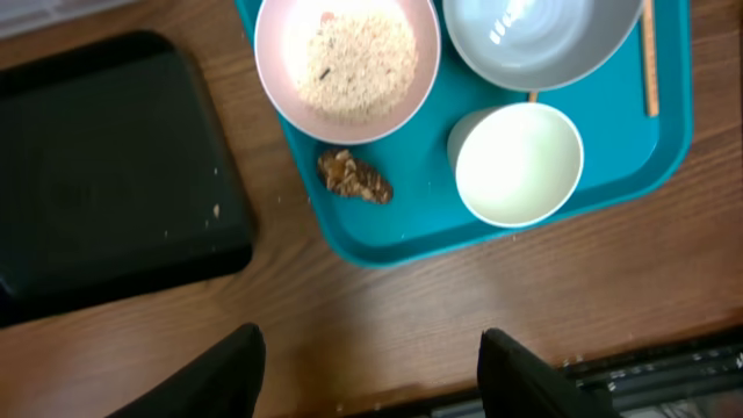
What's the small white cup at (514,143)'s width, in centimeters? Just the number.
7.6
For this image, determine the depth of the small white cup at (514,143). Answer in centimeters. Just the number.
22.2
